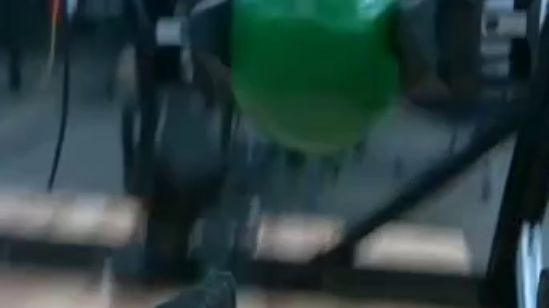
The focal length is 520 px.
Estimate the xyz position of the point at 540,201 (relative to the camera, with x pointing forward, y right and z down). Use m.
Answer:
(0.482, 0.262, 0.046)

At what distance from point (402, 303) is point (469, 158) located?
0.177 meters

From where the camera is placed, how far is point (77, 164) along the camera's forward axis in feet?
10.479

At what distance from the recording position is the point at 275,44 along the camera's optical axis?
0.186m

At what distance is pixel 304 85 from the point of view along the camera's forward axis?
0.187 m

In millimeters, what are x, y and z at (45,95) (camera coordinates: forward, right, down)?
(4412, -1786, -448)

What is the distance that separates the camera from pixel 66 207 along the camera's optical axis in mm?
746

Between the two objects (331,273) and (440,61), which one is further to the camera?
(331,273)

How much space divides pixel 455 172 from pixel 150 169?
29.4cm

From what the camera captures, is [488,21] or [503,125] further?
[503,125]

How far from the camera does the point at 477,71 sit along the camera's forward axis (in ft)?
0.727

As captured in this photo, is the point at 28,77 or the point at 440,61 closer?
the point at 440,61

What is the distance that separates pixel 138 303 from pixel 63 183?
2542mm

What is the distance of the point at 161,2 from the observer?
0.889ft

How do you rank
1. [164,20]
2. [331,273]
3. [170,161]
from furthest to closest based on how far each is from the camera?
[331,273]
[170,161]
[164,20]

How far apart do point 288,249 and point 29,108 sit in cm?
411.2

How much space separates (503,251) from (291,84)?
41.4cm

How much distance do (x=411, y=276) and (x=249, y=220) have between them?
0.713 feet

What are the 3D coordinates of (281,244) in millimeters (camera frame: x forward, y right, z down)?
(662, 11, 116)

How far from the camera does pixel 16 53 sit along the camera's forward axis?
4343 mm

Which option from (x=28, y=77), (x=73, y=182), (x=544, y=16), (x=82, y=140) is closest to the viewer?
(x=544, y=16)

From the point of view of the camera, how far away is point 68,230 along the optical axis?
26.37 inches

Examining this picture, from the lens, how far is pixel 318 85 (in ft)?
0.612
